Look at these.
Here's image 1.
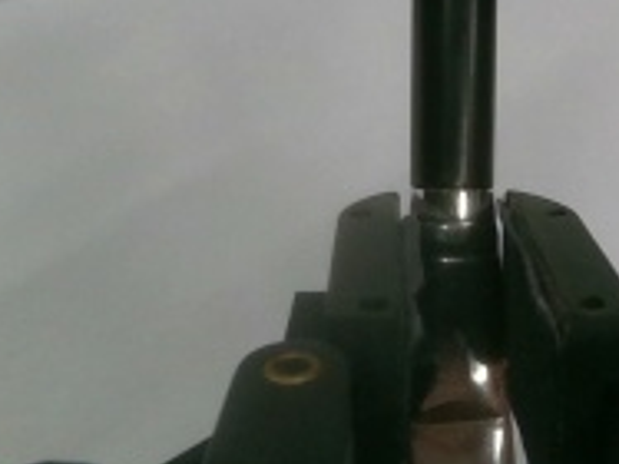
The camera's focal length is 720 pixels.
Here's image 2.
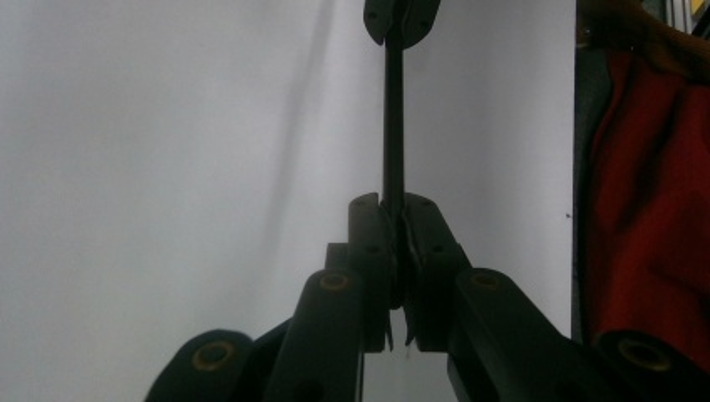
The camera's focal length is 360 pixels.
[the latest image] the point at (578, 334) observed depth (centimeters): 21.3
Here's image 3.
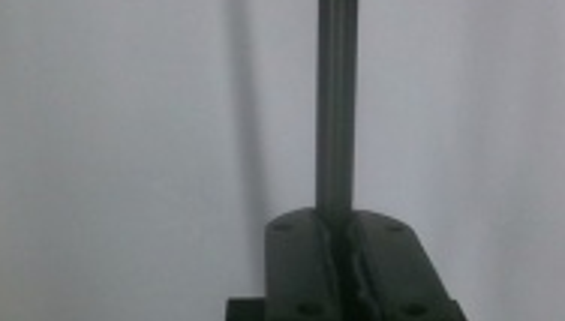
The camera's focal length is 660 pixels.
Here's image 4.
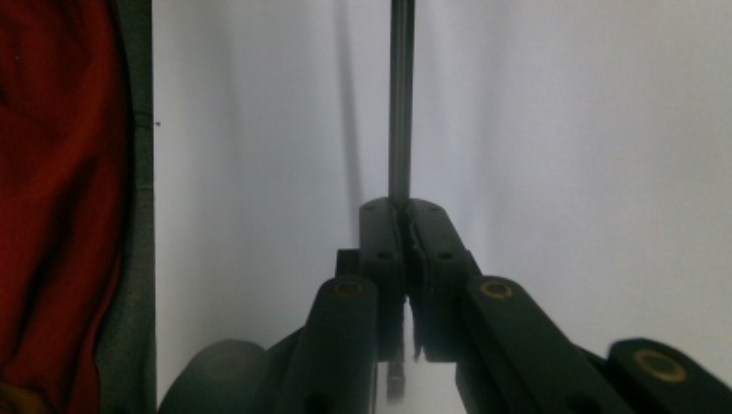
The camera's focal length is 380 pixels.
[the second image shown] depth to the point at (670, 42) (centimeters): 26.2
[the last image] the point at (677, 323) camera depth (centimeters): 15.6
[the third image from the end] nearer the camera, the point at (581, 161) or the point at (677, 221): point at (677, 221)
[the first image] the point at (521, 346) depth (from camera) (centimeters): 8.1
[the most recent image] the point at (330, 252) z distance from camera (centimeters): 16.3
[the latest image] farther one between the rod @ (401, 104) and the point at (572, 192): point at (572, 192)
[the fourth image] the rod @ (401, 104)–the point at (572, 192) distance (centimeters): 10.9
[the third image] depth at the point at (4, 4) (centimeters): 17.1
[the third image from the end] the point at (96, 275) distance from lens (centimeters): 13.5
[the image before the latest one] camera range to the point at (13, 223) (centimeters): 16.3
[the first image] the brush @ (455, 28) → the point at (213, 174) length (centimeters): 11.3
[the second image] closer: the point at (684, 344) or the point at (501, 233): point at (501, 233)
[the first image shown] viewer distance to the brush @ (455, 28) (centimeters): 7.9
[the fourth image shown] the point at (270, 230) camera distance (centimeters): 16.5
